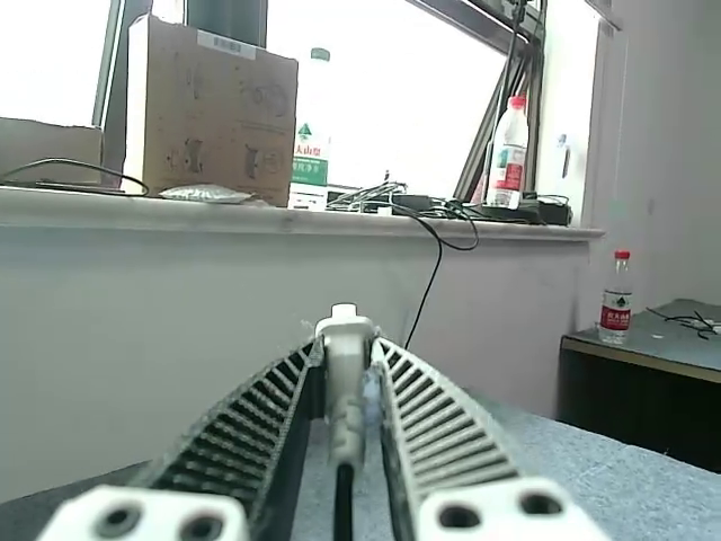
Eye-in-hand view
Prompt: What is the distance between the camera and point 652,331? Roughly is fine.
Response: approximately 56 inches

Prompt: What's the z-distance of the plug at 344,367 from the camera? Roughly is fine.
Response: approximately 5 inches

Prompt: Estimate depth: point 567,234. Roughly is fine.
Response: approximately 46 inches

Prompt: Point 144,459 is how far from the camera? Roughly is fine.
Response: approximately 20 inches

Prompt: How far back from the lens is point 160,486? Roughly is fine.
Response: approximately 3 inches

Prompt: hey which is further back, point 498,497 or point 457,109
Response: point 457,109

